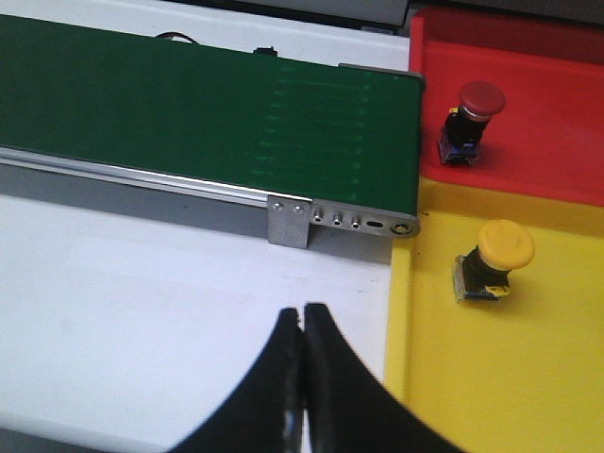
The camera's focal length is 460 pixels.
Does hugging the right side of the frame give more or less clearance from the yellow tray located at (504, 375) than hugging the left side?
less

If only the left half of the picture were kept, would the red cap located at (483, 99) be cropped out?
yes

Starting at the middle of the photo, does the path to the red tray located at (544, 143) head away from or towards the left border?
away from

